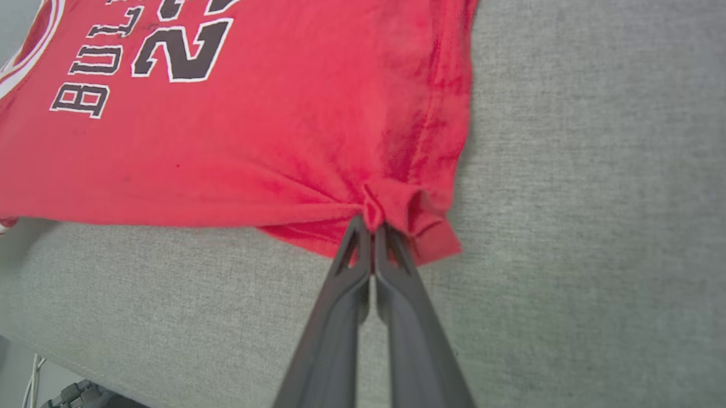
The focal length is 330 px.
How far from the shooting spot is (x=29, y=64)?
0.937 ft

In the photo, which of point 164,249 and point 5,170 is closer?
point 164,249

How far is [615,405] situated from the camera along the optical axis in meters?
0.110

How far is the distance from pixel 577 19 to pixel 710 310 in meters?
0.122

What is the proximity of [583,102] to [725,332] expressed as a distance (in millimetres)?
94

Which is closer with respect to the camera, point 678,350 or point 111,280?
point 678,350

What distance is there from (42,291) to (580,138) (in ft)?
1.105

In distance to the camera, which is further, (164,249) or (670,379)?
(164,249)

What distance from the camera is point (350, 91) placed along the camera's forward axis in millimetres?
157

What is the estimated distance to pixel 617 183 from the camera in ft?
0.393

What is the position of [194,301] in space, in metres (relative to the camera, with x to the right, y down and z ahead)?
(-0.089, 0.052, 0.175)

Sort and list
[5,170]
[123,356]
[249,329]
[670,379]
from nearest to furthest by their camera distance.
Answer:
[670,379]
[249,329]
[123,356]
[5,170]

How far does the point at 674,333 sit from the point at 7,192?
1.242ft

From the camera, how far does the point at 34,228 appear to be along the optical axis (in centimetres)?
23.7

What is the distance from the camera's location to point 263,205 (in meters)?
0.157

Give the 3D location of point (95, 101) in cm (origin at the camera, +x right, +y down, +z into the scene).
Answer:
(-18.6, -7.1, 22.7)

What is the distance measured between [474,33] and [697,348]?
0.488ft

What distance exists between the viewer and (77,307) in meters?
0.210

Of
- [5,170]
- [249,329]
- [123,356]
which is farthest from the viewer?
[5,170]

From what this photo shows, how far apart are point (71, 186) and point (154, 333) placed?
110 millimetres

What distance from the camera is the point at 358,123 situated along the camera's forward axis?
14.9cm

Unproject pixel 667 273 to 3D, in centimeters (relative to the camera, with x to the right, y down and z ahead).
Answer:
(10.7, 2.4, 11.0)

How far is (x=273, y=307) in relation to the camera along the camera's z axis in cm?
15.7
